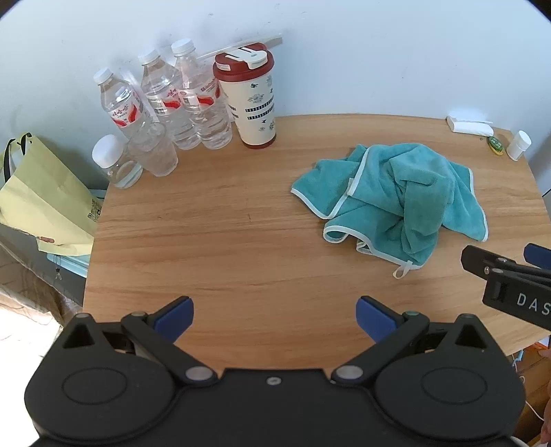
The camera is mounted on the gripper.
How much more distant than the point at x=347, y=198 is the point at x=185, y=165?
Approximately 119 millimetres

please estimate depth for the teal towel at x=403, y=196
Approximately 326 millimetres

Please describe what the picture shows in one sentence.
A black gripper is positioned over a wooden table that holds a crumpled teal cloth with white edging, several clear plastic bottles and a white cup with a dark red lid, with a pale yellow bag to the left.

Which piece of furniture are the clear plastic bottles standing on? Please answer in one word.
Table

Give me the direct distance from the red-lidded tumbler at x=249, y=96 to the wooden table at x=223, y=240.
Approximately 226 millimetres

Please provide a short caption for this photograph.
Robot gripper above a tabletop

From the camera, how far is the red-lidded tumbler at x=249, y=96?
Approximately 340 millimetres

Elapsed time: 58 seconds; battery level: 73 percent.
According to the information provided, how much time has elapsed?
58 seconds

